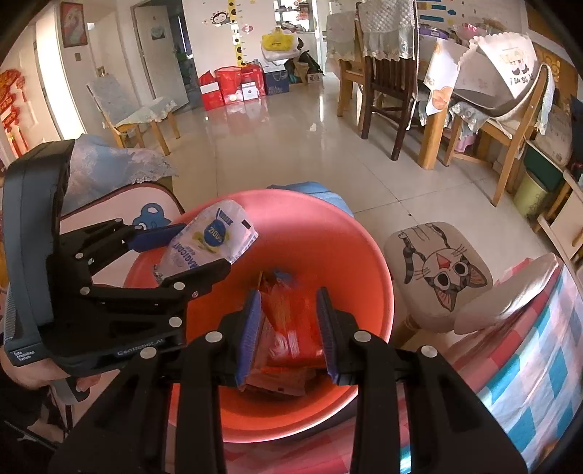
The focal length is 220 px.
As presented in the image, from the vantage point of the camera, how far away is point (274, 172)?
1.168m

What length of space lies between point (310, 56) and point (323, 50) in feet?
1.544

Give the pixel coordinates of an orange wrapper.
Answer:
(292,328)

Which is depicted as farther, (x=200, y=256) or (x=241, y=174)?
(x=241, y=174)

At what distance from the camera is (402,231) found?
1.573ft

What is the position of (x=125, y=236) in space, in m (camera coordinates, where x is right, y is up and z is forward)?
(-0.130, 0.001, 0.144)

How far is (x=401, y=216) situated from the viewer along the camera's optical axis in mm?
868

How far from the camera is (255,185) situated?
1.109 metres

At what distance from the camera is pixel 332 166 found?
114.9 cm

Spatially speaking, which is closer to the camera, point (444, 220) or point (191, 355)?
point (191, 355)

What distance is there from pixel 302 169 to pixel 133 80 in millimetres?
2494

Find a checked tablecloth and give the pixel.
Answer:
(528,383)

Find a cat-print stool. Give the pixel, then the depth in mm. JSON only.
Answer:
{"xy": [437, 274], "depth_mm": 390}

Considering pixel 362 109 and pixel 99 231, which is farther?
pixel 362 109

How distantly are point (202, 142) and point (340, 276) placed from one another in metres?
1.785

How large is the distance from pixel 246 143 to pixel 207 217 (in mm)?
1449

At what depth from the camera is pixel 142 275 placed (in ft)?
0.552

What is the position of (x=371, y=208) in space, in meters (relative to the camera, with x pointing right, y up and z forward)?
(0.361, 0.129, 0.917)

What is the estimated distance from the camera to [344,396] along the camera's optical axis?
0.334 feet

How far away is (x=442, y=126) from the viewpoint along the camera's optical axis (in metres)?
0.861
